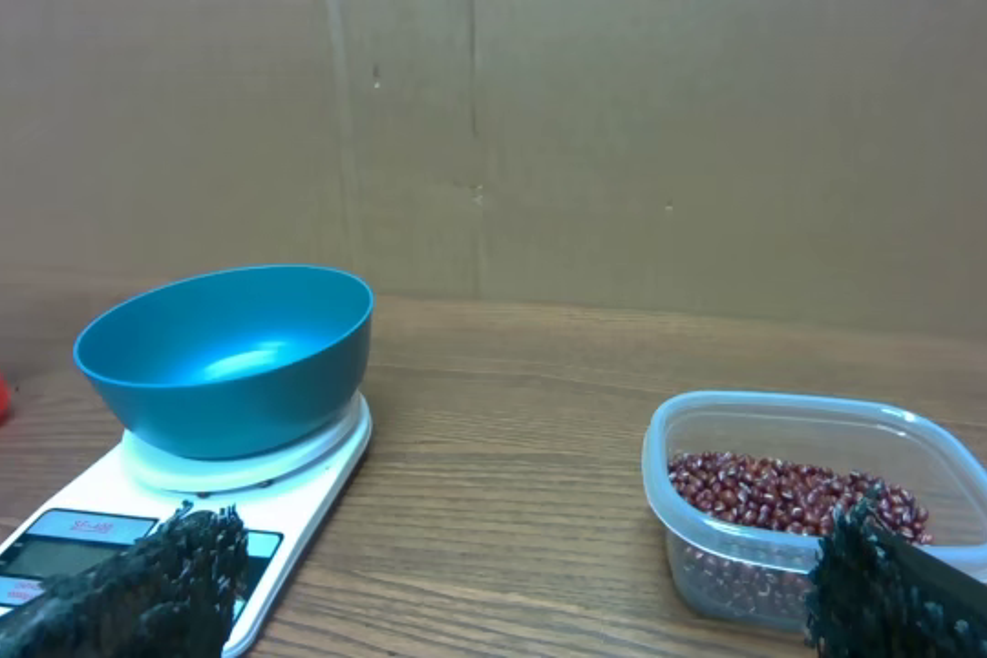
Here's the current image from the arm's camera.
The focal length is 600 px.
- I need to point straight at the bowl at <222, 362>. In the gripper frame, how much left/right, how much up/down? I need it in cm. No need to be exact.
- 23 centimetres to the left, 13 centimetres down
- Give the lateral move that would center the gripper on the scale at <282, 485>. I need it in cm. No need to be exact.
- 15 centimetres to the left
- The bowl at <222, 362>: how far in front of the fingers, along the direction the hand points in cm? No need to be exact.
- 30 centimetres
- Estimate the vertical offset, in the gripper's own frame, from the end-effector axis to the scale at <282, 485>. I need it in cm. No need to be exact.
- 15 centimetres down
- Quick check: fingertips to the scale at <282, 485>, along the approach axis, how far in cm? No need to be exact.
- 20 centimetres
